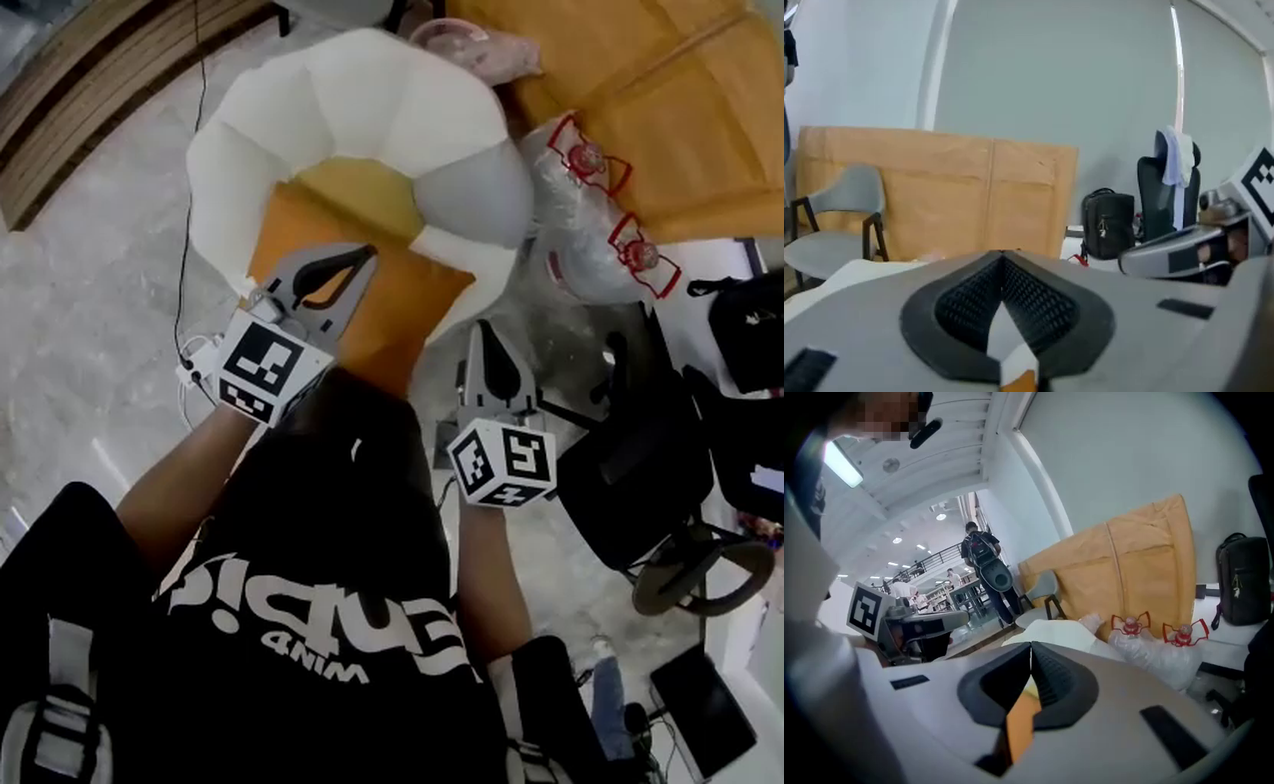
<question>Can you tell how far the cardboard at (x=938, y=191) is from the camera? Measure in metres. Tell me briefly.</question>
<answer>The cardboard at (x=938, y=191) sits about 0.839 meters away.</answer>
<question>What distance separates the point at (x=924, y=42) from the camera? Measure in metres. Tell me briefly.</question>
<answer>The depth is 0.649 meters.</answer>
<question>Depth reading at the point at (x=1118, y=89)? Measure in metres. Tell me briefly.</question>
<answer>That's 0.981 meters.</answer>
